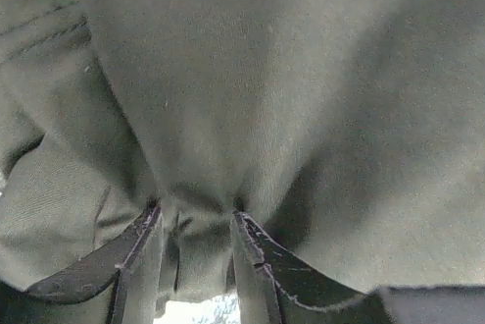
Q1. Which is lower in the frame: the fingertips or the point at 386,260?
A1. The point at 386,260.

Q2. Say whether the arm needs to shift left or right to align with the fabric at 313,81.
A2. Right.

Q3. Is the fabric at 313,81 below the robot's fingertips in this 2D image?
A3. No.

